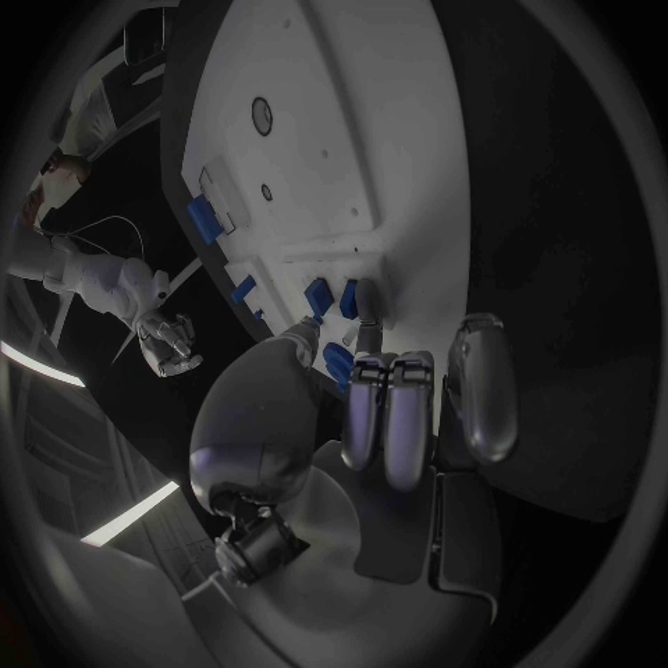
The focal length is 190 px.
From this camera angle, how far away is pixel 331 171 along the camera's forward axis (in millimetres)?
90

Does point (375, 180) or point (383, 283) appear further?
point (383, 283)

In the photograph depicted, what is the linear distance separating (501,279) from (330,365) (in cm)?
21.3

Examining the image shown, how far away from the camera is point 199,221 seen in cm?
21.6

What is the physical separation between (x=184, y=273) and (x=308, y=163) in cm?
159.8

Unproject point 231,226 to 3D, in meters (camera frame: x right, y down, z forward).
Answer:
(-0.117, -0.097, 0.179)

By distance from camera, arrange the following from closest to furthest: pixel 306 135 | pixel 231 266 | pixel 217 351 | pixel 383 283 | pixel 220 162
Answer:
pixel 306 135 < pixel 383 283 < pixel 220 162 < pixel 231 266 < pixel 217 351

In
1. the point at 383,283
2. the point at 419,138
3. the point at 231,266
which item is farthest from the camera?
the point at 231,266

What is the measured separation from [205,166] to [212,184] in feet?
0.059

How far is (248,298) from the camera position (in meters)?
0.340

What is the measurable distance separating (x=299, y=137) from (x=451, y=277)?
0.352 ft

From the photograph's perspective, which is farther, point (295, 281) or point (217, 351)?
point (217, 351)

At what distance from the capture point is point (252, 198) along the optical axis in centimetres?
16.1

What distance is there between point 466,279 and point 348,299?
7.8cm

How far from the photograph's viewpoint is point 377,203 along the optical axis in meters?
0.095

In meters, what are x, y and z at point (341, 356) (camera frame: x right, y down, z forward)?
(0.006, 0.022, 0.236)

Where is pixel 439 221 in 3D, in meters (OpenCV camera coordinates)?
(0.051, -0.045, 0.080)

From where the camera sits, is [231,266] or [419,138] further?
[231,266]

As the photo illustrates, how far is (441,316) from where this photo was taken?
11.4 cm

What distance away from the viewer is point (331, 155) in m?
0.083

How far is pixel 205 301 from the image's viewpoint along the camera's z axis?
4.221 feet

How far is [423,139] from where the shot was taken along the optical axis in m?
0.060

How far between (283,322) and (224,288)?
0.411m
